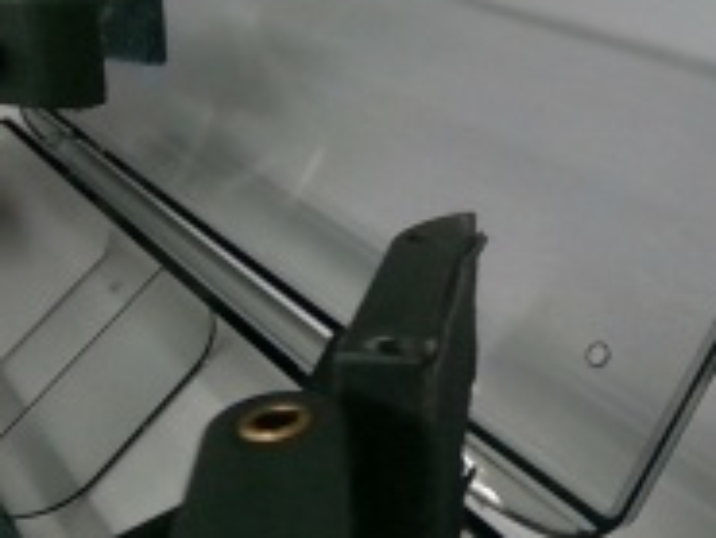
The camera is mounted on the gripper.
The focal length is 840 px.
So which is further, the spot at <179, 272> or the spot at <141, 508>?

spot at <141, 508>

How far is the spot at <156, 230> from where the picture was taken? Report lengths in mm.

157

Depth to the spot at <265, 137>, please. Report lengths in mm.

240

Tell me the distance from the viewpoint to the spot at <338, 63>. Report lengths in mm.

242

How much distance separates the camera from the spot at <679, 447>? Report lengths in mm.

130

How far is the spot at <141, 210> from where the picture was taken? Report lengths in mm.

168

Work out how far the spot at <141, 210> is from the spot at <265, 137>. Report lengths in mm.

78

